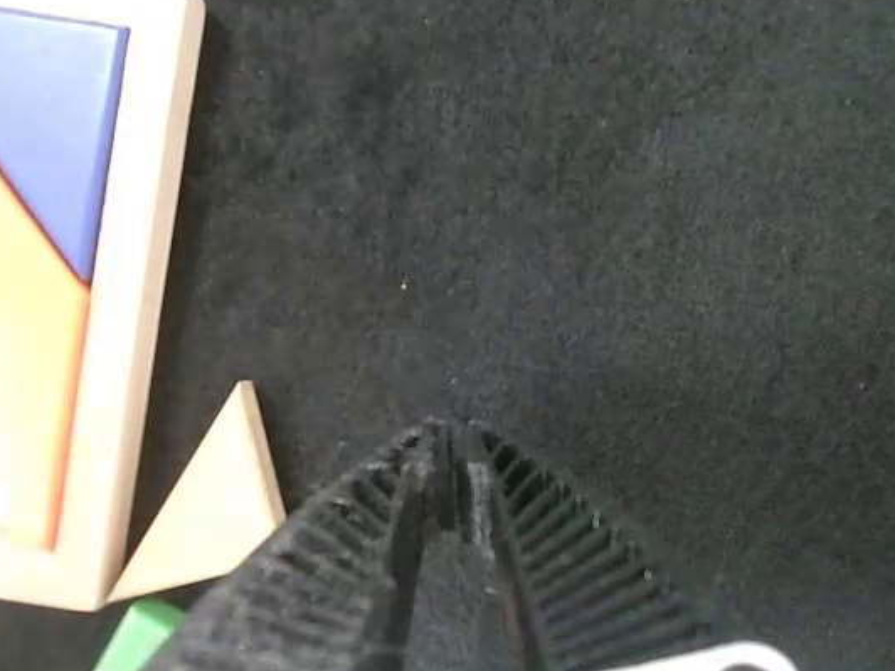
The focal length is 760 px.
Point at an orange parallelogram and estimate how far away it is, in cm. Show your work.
Location: (34, 295)
Edges: (36, 222), (36, 547)
Apparent span = 547 - 222 = 325 px
Actual span ≈ 6.6 cm
Depth = focal length × actual span / apparent span = 760 × 6.6 / 325 = 15.4 cm
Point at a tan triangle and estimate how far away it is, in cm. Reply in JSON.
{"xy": [221, 512], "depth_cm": 15.8}
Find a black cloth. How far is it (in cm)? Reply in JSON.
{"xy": [692, 217], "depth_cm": 16.6}
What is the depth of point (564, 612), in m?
0.091
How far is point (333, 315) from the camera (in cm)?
16.6
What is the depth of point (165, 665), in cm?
8.3
